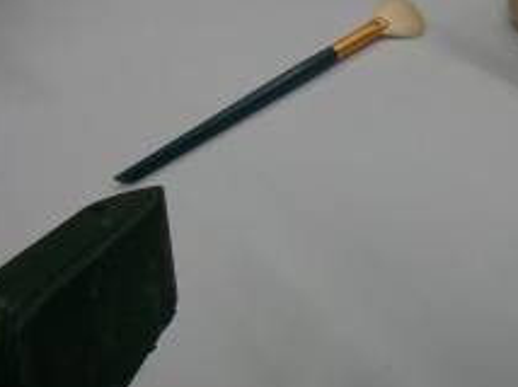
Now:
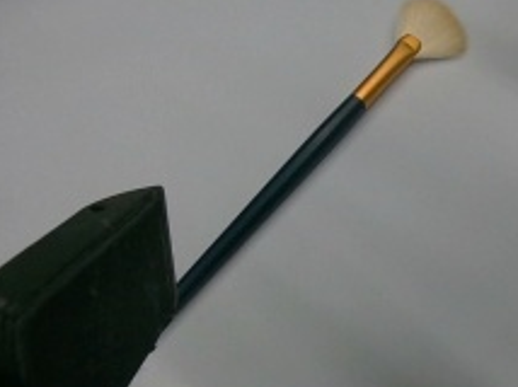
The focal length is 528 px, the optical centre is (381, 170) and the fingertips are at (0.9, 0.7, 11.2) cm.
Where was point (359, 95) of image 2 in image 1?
[335, 48]
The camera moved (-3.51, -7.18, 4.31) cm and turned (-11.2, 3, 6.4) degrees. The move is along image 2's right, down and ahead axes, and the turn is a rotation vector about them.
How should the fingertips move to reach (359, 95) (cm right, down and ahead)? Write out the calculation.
Match in image 1: (335, 48)
Lens distortion: small
With the camera's turn undone = (335, 48) rotated by (11.2, -3, -6.4) degrees = (282, -60)
Disparity in y = -60 − 95 = -155 px
Pixels from centre = -60 − 170 = -230 px
Depth = (focal length × move down − pixels from centre × move ahead) / disparity = (528 × (-7.18) − (-230) × 4.31) / (-155) = (-3791.04 − (-991.3)) / (-155) = -2799.74 / (-155) = 18.1 cm
Right of the camera = (x − centre x) × depth / focal length = (359 − 381) × 18.1 / 528 = -0.8 cm
Down from the camera = (y − centre y) × depth / focal length = (95 − 170) × 18.1 / 528 = -2.6 cm
Offset = (right, down, depth) − fingertips = (-0.8, -2.6, 18.1) − (0.9, 0.7, 11.2) = (-1.7, -3.3, 6.9) cm
Between the fingers? no
